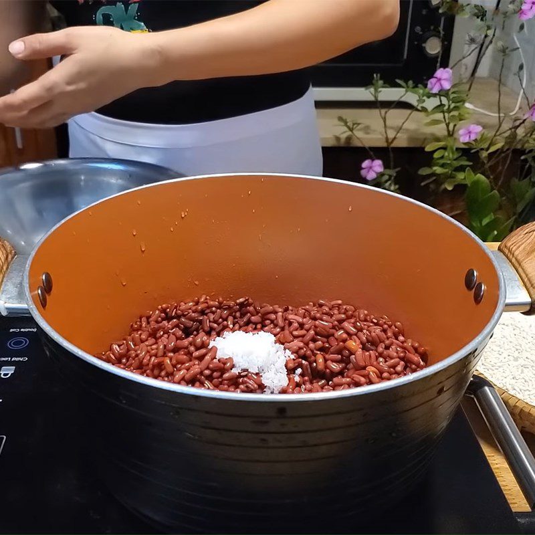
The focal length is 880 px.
Question: how long is the pot rim
a. 4.7 inches
b. 9.7 inches
Answer: b.

Question: From where this photo was taken, how far away is the pot rim?
a. 9.2 inches
b. 17.8 inches
c. 4.8 inches
d. 2.5 inches
Answer: b.

